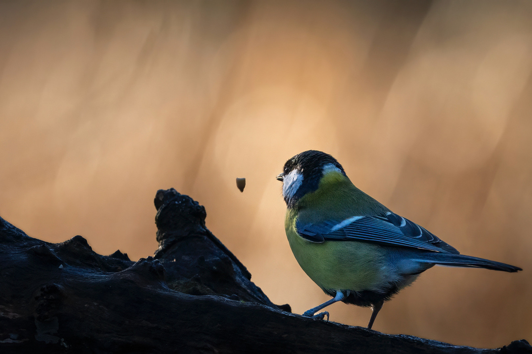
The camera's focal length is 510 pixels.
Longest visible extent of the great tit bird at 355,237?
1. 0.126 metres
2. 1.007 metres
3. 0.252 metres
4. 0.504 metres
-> 1.
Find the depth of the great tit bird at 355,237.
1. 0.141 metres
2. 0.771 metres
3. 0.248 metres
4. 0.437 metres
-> 3.
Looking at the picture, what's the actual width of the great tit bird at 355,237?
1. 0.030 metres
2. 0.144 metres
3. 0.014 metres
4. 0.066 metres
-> 4.
